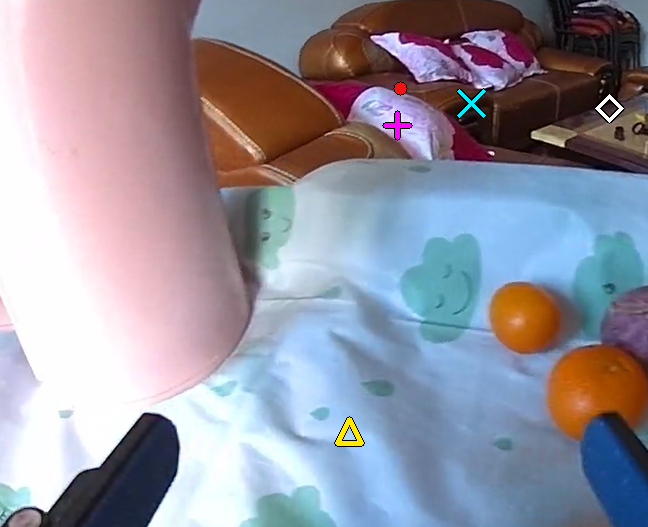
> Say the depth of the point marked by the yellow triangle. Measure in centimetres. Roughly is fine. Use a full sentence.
The point marked by the yellow triangle has a depth from the camera of 20 centimetres.
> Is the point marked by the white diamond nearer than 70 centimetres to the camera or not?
No.
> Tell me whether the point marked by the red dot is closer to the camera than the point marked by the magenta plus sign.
No.
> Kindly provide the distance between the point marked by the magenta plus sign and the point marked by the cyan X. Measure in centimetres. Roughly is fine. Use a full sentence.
The real-world distance between the point marked by the magenta plus sign and the point marked by the cyan X is approximately 98 centimetres.
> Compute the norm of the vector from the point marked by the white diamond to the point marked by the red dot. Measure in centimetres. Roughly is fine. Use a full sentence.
The Euclidean distance from the point marked by the white diamond to the point marked by the red dot measures 93 centimetres.
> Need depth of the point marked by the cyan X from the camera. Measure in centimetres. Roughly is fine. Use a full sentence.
Looking through the camera, the point marked by the cyan X is about 200 centimetres away.
